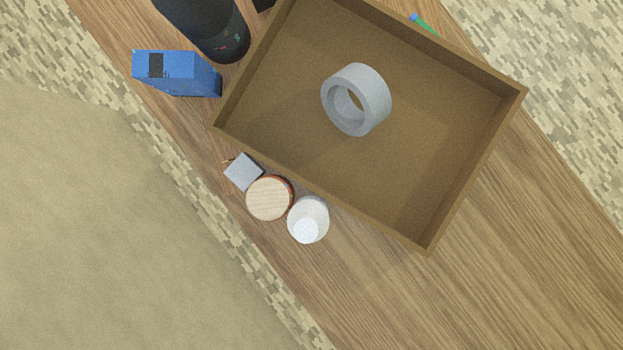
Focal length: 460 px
- If I'm looking through this camera, how far away is the bottle at (308, 219) in m?
- It's 0.552 m away.
- How far does the box at (176, 73) lie from the point of view of this shot in m?
- 0.607 m or so.
- Who is nearer to the camera, the point at (28, 196) or the jar at (270, 197)?
- The jar at (270, 197), it seems.
